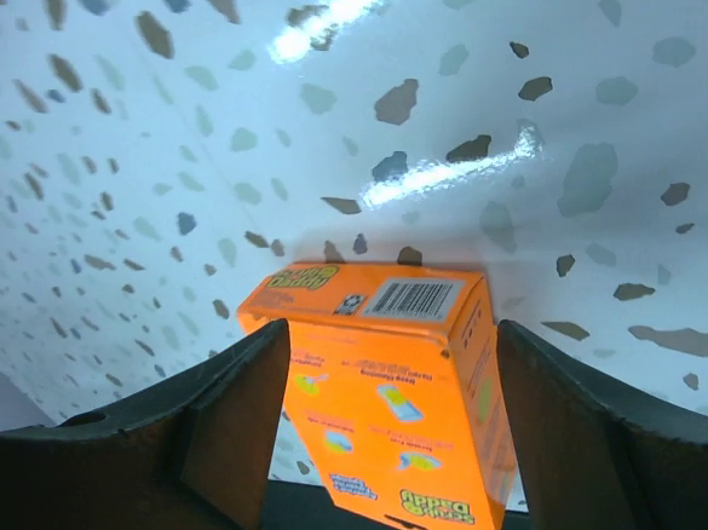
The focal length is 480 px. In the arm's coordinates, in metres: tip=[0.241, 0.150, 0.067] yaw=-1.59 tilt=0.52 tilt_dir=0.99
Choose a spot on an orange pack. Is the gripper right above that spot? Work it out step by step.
Orange pack: at (396, 409)
Going straight down, the gripper lands at: (455, 247)
Error right in the image ≈ -0.007 m
Error up in the image ≈ -0.057 m
Image right, in the arm's axes = (cos(yaw), sin(yaw)) = (cos(-1.59), sin(-1.59)) = (-0.019, -1.000)
Image up, in the arm's axes = (-sin(yaw), cos(yaw)) = (1.000, -0.019)
Move = error right * image right + error up * image up = -0.007 * (-0.019, -1.000) + (-0.057) * (1.000, -0.019) = (-0.057, 0.008) m
Goal = tip + move = (0.241, 0.150) + (-0.057, 0.008) = (0.184, 0.158) m
Distance to move = sqrt((-0.057)^2 + 0.008^2) = 0.058 m
Lined up (within 0.02 m)? 0.058 >= 0.02, so no
